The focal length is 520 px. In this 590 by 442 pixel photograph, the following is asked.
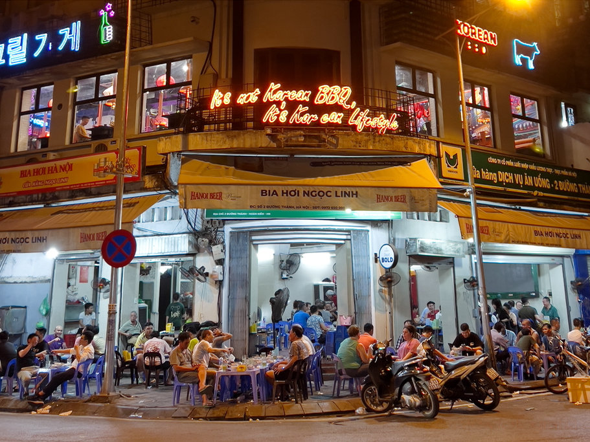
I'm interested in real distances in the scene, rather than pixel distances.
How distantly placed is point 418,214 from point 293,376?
7406 millimetres

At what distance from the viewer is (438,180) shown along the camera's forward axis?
554 inches

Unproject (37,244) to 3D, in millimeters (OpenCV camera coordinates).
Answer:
(-6526, 590, 13219)

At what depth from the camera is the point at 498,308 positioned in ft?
52.3

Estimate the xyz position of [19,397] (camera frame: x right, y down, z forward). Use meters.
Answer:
(-5.50, 3.52, 10.41)

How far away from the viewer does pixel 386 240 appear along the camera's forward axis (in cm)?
1437

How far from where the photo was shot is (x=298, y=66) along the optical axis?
46.4 feet

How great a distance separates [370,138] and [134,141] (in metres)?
6.73

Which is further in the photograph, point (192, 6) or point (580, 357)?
point (192, 6)

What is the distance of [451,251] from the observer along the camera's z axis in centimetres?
1551

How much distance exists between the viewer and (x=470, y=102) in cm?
1672

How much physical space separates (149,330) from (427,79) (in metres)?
11.0

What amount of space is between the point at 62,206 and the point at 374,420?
1067 centimetres

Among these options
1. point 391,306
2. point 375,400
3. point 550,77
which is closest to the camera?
point 375,400

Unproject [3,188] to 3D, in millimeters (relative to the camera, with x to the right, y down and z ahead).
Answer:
(-8375, -931, 15012)

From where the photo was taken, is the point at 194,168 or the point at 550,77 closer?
the point at 194,168

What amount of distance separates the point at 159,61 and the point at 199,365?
376 inches

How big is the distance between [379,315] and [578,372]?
16.4 ft

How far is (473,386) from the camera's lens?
337 inches

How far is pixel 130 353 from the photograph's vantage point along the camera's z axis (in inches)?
554

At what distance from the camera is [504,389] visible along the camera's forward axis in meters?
10.8

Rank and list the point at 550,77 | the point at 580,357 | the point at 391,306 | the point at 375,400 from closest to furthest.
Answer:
the point at 375,400 < the point at 580,357 < the point at 391,306 < the point at 550,77

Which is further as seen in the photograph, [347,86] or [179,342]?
[347,86]
